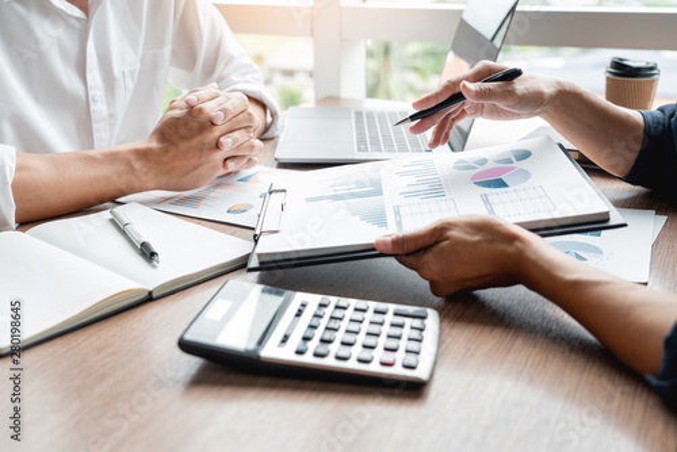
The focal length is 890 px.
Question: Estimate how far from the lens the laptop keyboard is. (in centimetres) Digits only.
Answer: 108.5

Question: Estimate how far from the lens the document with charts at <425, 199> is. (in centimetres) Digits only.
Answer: 76.9

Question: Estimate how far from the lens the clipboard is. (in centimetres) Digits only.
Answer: 71.8

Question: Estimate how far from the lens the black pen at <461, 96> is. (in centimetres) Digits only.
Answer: 86.6

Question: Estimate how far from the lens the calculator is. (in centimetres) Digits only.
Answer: 64.4

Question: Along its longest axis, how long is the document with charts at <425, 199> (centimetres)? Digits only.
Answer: 27.9

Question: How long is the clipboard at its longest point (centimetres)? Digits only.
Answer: 28.1

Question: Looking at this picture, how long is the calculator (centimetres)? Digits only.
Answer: 17.7

